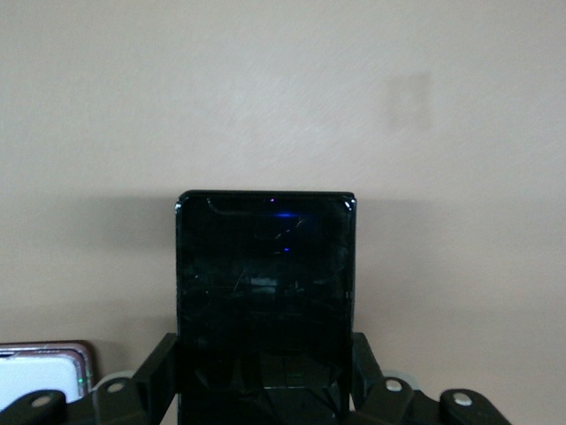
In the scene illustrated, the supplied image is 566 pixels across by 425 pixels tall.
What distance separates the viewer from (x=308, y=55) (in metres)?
0.176

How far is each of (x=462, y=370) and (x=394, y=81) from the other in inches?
6.92

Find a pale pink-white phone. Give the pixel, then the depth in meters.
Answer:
[39,375], 0.178 meters

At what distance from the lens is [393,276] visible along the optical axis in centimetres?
19.7

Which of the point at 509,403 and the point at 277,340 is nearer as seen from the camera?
the point at 277,340

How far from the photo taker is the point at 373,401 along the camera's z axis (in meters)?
0.100

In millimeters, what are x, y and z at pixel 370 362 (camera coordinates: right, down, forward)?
(31, 54, 127)

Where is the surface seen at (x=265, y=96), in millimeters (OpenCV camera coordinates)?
(-10, -62, 178)

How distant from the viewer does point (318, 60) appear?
176mm

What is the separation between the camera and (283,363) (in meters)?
0.132

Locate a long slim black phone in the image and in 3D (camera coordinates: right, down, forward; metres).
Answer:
(266, 292), at (-0.007, 0.029, 0.130)

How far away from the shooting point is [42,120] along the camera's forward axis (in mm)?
173

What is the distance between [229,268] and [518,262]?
0.173m

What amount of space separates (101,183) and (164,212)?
0.117 ft

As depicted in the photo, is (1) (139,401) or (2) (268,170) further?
(2) (268,170)

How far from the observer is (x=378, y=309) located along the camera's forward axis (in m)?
0.199

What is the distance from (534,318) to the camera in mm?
206

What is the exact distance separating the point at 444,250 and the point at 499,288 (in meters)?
0.043

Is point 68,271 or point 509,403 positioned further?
point 509,403
